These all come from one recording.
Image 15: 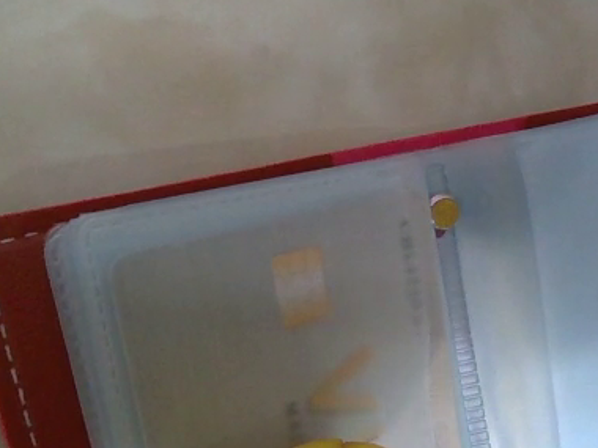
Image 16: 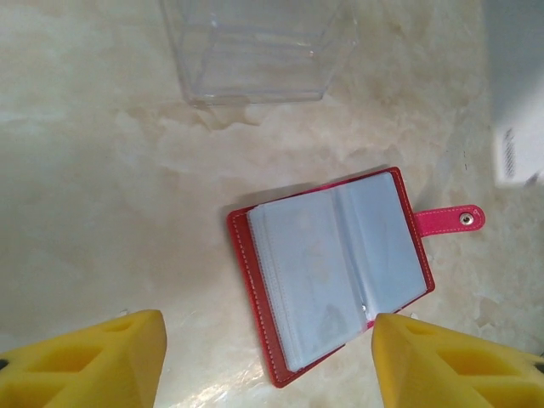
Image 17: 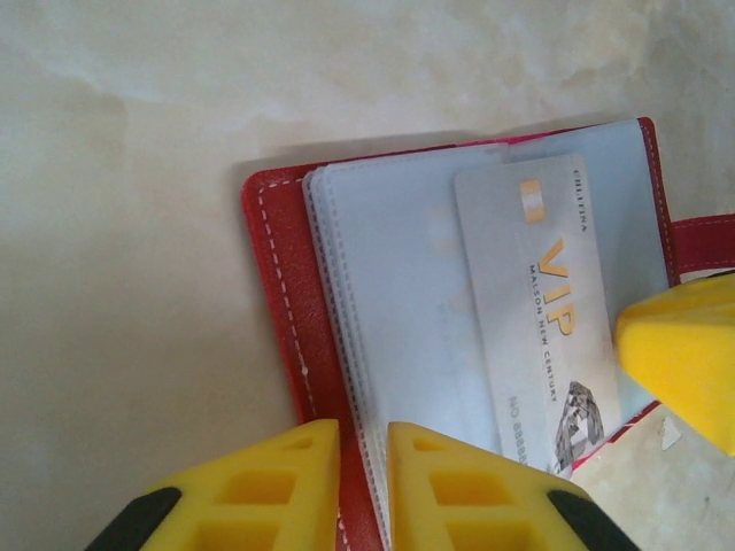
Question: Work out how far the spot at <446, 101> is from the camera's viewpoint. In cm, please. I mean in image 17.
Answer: 12.1

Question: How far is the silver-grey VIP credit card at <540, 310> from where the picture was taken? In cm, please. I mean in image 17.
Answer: 12.2

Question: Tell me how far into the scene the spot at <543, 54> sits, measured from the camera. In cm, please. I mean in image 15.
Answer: 13.7

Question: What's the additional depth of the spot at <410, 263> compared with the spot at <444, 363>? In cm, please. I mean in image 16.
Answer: 18.9

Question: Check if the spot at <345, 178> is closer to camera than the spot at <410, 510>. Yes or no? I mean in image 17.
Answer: No

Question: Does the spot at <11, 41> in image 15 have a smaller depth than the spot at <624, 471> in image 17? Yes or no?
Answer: Yes

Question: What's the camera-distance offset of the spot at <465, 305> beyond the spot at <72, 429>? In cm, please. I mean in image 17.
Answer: 3.5

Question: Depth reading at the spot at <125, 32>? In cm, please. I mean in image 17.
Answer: 8.1

